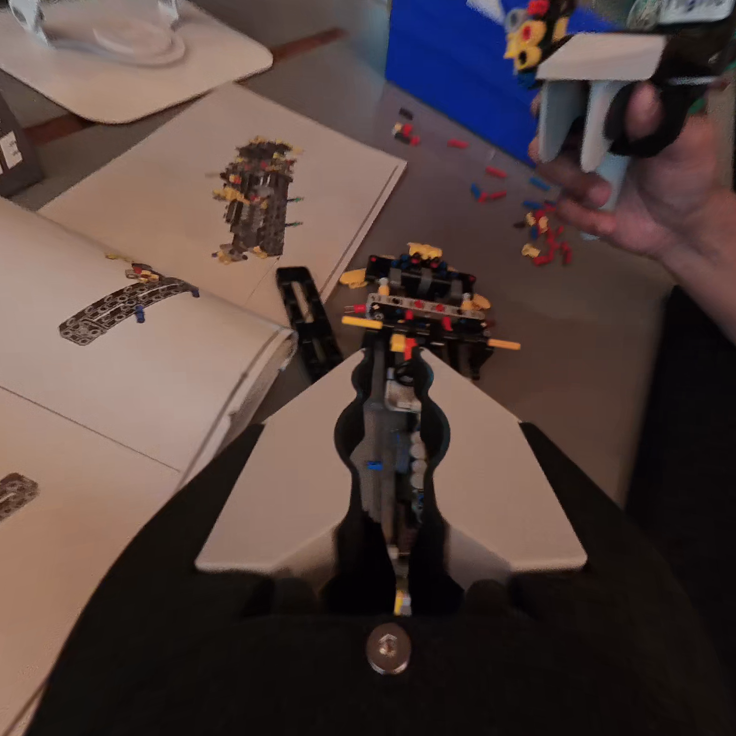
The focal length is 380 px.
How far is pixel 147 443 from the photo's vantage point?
0.197m

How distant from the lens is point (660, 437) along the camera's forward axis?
26.4 centimetres

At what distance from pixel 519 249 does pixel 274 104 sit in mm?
283

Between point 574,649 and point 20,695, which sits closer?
point 574,649

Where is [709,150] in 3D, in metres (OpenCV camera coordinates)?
(0.206, -0.130, 0.216)

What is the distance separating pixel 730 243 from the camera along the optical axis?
269 mm

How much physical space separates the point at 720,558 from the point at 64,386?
0.391 m

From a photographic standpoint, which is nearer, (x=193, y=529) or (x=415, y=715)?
(x=415, y=715)

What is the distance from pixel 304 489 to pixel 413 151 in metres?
0.430

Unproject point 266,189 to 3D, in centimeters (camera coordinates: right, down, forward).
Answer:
(-8.3, -14.9, 33.3)

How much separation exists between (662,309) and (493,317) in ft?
0.677

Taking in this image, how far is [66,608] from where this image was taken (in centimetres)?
17.0

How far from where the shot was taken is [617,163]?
242mm

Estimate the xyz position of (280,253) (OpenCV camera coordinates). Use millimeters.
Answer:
(-65, -86, 297)

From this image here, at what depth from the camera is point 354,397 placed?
104 millimetres

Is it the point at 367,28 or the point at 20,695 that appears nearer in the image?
the point at 20,695

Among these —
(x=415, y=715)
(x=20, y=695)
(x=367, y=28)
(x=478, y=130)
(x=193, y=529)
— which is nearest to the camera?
(x=415, y=715)

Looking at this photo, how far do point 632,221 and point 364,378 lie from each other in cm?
27.6

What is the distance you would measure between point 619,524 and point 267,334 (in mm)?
193

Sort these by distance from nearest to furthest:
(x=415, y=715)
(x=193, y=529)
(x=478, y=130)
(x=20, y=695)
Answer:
(x=415, y=715), (x=193, y=529), (x=20, y=695), (x=478, y=130)

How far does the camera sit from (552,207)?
1.371 feet

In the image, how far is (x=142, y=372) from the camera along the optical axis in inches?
7.96

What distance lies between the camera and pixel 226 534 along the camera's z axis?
0.227 ft
